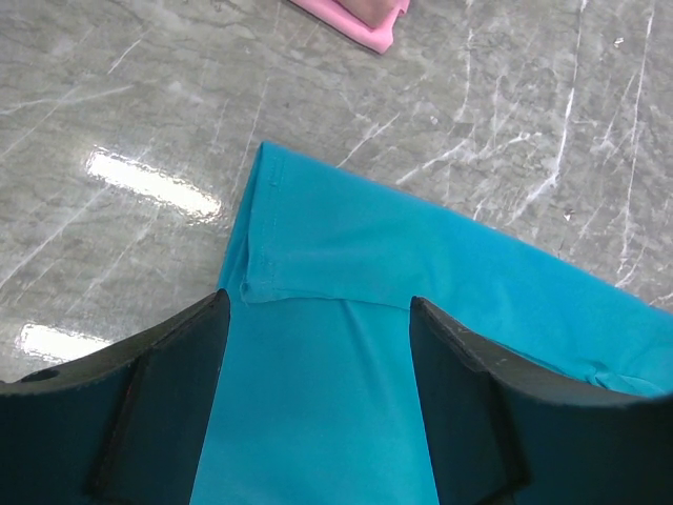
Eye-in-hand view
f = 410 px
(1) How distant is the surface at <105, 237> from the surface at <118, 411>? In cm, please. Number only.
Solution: 21.9
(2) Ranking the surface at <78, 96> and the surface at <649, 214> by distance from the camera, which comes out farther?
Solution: surface at <649, 214>
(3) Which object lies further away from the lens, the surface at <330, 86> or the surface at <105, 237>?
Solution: surface at <330, 86>
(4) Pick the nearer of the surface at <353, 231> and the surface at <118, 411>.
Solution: surface at <118, 411>
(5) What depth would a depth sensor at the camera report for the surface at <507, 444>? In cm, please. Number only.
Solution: 6.5
